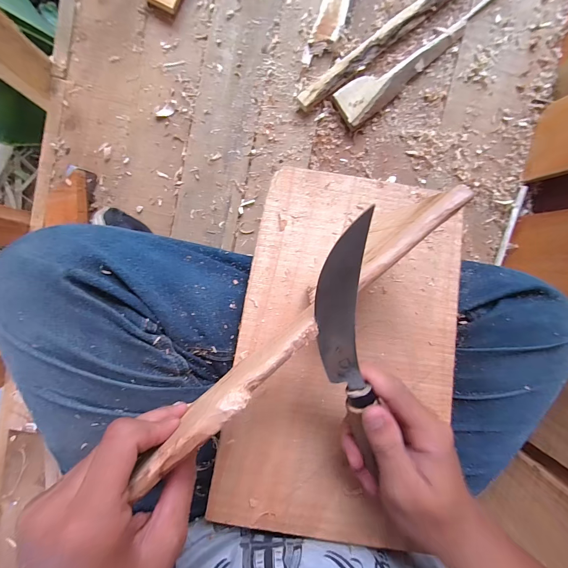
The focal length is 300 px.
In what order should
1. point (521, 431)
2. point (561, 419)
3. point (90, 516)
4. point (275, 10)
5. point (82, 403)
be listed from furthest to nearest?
point (275, 10) > point (561, 419) > point (521, 431) > point (82, 403) > point (90, 516)

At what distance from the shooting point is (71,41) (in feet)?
1.300

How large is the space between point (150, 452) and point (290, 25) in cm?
53.3

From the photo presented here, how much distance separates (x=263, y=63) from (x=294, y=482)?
0.516 meters

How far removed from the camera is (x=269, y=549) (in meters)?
0.229

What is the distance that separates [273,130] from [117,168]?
229mm

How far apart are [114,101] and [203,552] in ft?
1.754

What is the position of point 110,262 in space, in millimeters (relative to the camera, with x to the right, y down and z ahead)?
(-131, -16, 226)

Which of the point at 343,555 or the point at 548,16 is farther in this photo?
the point at 548,16

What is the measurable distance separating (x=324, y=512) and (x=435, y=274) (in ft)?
0.773

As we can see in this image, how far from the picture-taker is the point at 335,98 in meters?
0.427

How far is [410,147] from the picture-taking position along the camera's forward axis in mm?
456

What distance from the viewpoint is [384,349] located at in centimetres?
27.9

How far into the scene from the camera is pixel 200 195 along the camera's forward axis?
43.8cm

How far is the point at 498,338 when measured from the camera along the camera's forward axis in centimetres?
28.2

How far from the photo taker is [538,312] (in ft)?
0.941

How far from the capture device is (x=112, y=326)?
22.2cm

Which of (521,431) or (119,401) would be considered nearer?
(119,401)

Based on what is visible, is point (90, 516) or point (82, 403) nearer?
point (90, 516)

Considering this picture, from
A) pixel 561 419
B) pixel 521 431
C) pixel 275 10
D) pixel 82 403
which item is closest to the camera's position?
pixel 82 403

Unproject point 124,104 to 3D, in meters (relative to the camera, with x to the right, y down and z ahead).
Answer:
(-0.219, -0.248, 0.414)

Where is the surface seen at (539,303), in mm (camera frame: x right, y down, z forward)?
(247, 19, 290)

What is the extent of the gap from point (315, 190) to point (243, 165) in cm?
18.6
